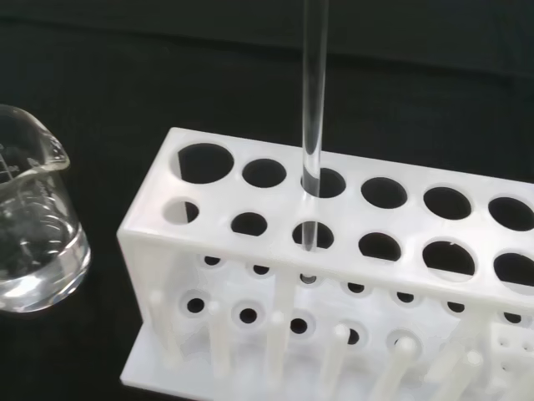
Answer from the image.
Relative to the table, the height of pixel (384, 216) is nine centimetres.
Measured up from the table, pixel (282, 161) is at nine centimetres.
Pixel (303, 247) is eight centimetres above the table.
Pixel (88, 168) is zero centimetres above the table.
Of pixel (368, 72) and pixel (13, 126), pixel (13, 126) is higher.
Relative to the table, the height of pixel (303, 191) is nine centimetres.
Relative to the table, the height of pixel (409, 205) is nine centimetres.
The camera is twenty-six centimetres above the table.
